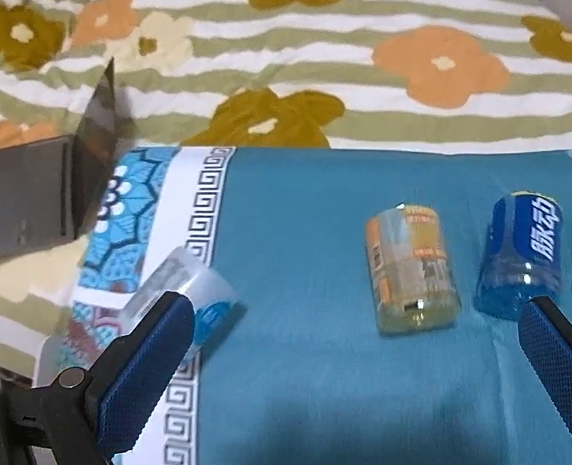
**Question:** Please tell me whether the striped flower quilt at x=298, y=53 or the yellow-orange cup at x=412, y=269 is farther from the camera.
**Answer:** The striped flower quilt.

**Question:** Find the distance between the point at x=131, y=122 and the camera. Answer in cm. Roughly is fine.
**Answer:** Its depth is about 69cm.

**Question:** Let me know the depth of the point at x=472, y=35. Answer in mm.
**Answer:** It's about 730mm away.

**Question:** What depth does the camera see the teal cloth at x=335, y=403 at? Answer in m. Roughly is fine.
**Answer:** I'd estimate 0.26m.

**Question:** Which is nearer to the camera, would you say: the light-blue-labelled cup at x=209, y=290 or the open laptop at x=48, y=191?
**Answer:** It's the light-blue-labelled cup.

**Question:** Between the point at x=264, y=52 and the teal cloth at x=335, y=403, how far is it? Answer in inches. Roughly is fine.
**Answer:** ~28in

